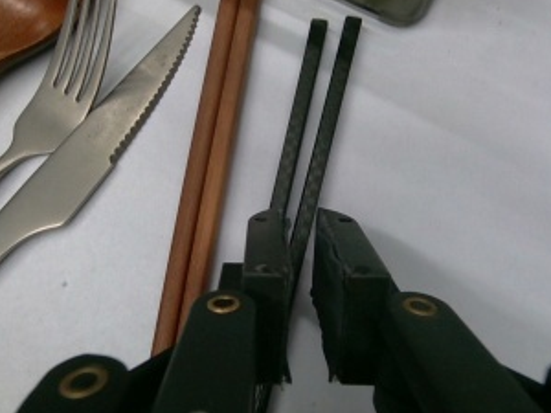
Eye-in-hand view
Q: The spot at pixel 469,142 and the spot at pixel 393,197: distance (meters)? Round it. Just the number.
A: 0.03
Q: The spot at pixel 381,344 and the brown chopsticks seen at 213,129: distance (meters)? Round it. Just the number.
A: 0.09
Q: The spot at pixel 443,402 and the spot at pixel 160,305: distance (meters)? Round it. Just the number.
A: 0.09
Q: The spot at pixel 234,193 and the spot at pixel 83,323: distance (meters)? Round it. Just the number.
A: 0.06
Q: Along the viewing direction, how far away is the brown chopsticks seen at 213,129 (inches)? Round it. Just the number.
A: 5
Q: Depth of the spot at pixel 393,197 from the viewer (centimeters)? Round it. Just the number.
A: 13
